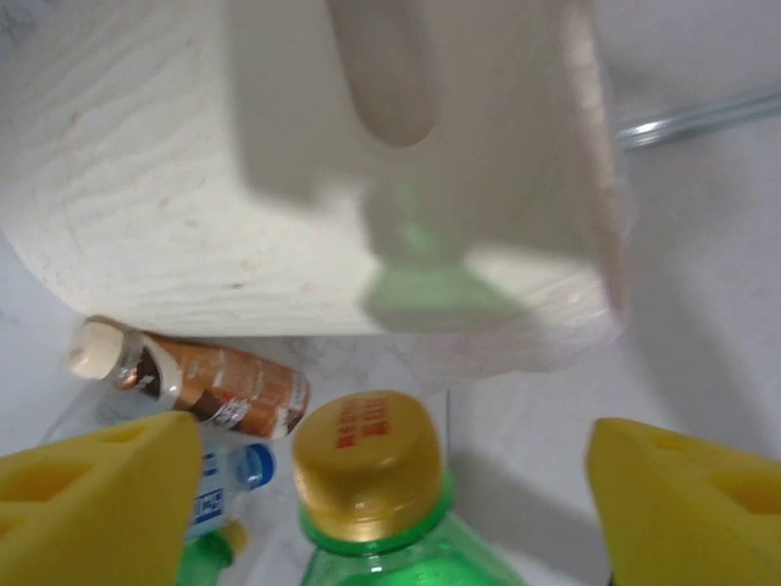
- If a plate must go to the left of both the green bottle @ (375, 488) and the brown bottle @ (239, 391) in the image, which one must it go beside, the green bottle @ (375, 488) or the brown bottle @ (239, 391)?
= the brown bottle
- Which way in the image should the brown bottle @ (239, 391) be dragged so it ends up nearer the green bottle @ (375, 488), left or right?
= right
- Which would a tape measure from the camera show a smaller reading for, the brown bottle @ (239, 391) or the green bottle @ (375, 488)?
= the green bottle
